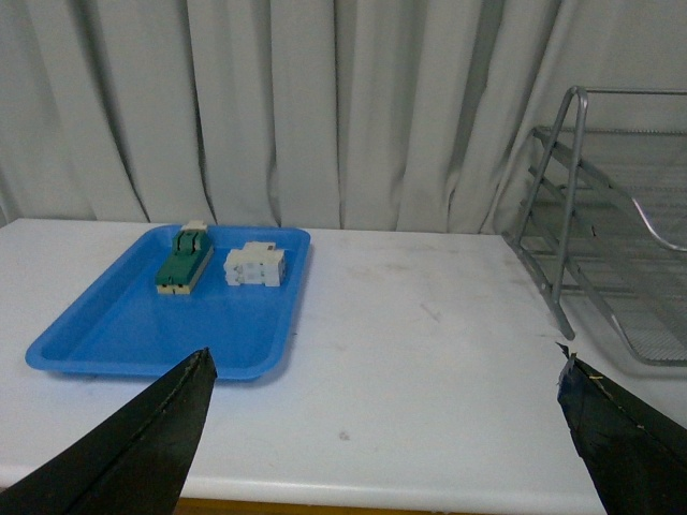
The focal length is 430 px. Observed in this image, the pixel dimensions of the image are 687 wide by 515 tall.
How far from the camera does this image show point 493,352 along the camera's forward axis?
0.490 m

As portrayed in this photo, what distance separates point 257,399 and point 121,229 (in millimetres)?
490

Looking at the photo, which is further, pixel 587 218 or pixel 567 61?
pixel 567 61

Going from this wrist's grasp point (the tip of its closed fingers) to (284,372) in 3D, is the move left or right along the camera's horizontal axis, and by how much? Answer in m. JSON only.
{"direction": "left", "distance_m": 0.071}

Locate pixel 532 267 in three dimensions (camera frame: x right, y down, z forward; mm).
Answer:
(283, 5, 636)

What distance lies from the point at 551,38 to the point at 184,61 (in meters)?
0.495

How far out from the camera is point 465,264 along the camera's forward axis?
663mm

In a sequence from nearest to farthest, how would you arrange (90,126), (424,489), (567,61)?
1. (424,489)
2. (567,61)
3. (90,126)

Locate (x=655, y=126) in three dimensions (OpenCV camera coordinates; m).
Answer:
(0.447, -0.198, 0.608)

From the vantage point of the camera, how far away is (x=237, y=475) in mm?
352

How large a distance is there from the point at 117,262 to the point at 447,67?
52.6 centimetres

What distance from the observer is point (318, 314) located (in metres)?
0.546

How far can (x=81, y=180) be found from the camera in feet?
2.348

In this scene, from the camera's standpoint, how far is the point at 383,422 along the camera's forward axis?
0.403 m

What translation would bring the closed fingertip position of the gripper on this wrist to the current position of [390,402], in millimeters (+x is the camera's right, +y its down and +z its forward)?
(38, 116, 322)

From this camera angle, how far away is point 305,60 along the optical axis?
1.903 ft

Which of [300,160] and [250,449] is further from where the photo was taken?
[300,160]

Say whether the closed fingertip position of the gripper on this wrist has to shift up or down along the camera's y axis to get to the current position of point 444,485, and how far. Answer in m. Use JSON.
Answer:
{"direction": "down", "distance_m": 0.160}

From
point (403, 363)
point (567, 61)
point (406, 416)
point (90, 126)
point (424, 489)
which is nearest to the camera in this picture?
point (424, 489)

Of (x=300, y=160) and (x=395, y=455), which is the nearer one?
(x=395, y=455)

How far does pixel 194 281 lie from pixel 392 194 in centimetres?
34.0

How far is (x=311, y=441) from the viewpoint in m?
0.383

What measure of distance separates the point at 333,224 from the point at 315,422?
0.407 meters

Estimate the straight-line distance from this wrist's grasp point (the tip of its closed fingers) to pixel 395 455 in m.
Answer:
0.309

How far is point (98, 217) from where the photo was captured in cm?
76.7

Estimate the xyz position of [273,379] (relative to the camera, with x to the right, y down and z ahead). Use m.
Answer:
(-0.073, 0.120, 0.446)

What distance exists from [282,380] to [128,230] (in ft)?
1.544
